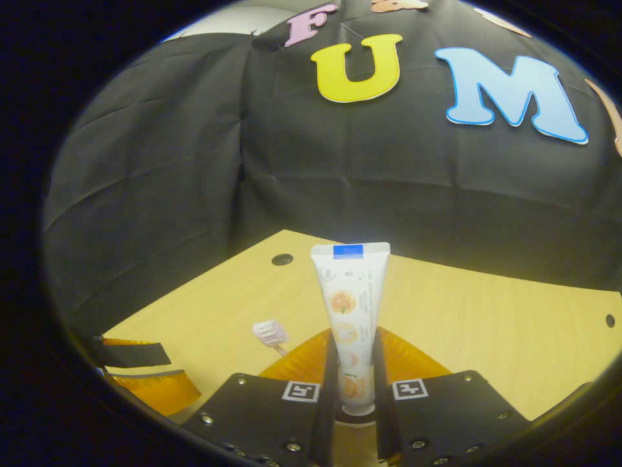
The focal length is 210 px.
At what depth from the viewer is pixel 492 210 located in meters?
0.338

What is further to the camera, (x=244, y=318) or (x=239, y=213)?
(x=239, y=213)

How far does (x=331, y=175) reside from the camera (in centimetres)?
62.1

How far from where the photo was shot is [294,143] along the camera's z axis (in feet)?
2.189

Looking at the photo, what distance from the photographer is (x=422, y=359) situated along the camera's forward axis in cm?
7.9

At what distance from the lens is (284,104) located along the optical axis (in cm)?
63.6

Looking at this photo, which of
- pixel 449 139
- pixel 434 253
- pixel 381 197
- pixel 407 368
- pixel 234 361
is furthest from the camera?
pixel 381 197

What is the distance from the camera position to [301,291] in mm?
389

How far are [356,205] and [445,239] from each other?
0.277 meters

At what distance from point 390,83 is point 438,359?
696 millimetres

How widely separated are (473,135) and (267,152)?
0.708 m

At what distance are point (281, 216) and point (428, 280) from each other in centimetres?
61.4

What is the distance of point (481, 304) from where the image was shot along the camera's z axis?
9.95 inches

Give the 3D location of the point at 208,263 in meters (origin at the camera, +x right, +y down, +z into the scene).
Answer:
(-0.478, 0.146, 0.872)

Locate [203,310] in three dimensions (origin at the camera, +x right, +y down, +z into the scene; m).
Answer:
(-0.223, 0.167, 0.351)

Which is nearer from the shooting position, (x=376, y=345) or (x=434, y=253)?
(x=376, y=345)

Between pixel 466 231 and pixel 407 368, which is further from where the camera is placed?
pixel 466 231

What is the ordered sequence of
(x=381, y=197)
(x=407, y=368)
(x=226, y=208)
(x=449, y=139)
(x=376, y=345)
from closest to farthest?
(x=407, y=368), (x=376, y=345), (x=449, y=139), (x=381, y=197), (x=226, y=208)

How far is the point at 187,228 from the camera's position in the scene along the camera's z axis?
76.3cm

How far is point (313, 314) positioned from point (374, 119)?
555 millimetres

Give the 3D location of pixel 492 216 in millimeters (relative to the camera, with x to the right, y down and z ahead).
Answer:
(408, -50, 341)

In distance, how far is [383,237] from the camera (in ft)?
1.883

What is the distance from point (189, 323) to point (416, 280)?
461 mm
